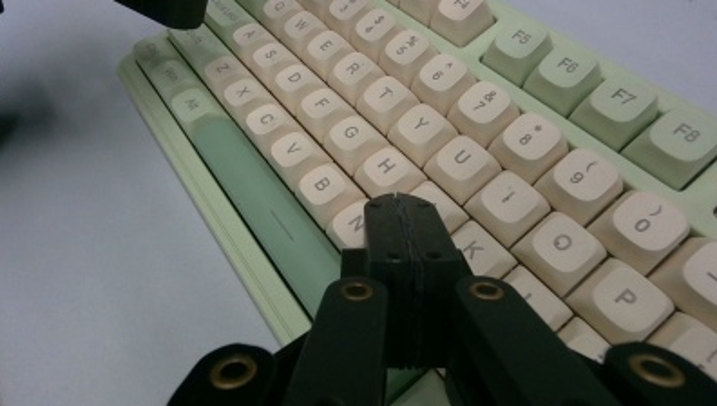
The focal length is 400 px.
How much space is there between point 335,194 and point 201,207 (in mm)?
53

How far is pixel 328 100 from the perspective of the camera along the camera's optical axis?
14.4 cm

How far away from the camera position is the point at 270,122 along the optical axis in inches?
5.70

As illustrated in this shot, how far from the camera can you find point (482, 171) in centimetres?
11.9

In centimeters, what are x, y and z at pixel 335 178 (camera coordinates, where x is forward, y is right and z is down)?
(12.8, -0.7, -0.8)

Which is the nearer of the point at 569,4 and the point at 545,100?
the point at 545,100

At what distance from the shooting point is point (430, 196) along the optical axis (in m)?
0.120

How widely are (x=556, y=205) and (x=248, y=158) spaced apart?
101mm

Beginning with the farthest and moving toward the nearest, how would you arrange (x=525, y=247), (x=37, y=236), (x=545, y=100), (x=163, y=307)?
(x=37, y=236) → (x=163, y=307) → (x=545, y=100) → (x=525, y=247)

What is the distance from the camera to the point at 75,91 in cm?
22.1

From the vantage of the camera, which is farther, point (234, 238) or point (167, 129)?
point (167, 129)

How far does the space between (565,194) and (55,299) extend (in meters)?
0.191

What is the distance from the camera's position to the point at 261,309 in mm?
121

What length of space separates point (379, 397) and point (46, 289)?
0.173 metres

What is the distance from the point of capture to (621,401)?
0.168ft

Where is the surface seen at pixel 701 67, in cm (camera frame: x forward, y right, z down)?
(16.0, 14.2, -5.6)

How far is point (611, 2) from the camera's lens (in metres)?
0.186

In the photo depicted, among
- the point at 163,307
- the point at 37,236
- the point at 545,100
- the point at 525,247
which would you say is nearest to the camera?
the point at 525,247

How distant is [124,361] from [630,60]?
0.236 m

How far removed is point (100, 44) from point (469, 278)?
27.0 cm

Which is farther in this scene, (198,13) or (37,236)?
(37,236)

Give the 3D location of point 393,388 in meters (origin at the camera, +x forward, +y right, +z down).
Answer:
(0.091, 0.008, 0.043)

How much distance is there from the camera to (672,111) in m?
0.108
